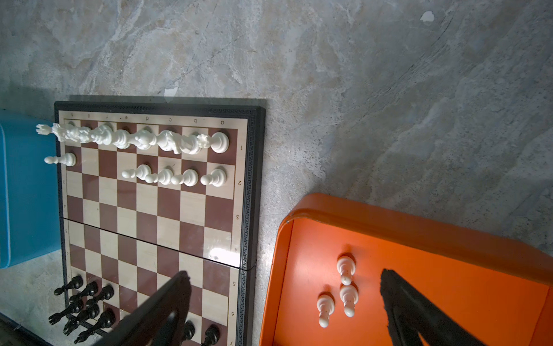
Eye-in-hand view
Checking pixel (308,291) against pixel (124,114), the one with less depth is pixel (308,291).
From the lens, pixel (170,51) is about 21.2 cm away.
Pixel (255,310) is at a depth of 20.6 cm.
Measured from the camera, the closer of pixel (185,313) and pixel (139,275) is pixel (185,313).
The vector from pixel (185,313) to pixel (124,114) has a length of 22.1 cm.
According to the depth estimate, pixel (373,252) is 16.5 cm from the camera.
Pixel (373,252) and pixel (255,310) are 13.5 cm apart.
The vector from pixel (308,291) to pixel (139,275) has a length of 20.0 cm.
